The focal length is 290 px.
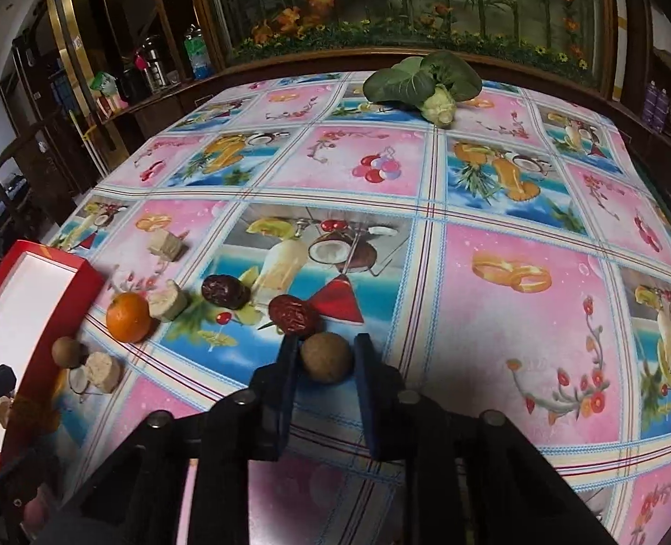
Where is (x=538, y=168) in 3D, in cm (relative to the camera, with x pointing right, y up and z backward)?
(19.9, 10.1, -21.2)

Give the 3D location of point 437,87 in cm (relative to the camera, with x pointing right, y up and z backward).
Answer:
(11.6, 20.5, -25.4)

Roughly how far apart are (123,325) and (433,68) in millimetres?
380

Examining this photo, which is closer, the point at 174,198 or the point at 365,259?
the point at 365,259

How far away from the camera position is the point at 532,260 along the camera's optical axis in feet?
0.482

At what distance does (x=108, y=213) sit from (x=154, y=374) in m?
0.249

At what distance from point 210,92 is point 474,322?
4.968 feet

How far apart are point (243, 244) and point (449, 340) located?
0.140 m

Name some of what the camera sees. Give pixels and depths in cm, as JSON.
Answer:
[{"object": "pale stalk", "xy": [440, 107], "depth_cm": 25.2}, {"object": "dark wrinkled date", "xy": [225, 291], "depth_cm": 14.2}, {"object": "table", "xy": [488, 255], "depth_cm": 15.4}, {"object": "redder wrinkled date", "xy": [294, 315], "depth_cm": 13.1}]

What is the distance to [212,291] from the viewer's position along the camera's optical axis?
5.66 inches

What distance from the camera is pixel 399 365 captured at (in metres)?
0.122

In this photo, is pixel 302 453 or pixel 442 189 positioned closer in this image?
pixel 302 453

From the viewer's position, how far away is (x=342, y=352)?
11.5 cm

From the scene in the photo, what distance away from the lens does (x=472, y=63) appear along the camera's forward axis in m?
0.772

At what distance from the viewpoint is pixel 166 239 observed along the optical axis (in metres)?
0.172

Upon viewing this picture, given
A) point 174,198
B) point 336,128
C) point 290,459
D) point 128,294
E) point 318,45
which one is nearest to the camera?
point 290,459

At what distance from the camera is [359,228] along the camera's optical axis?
0.179 metres

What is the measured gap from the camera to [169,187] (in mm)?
260
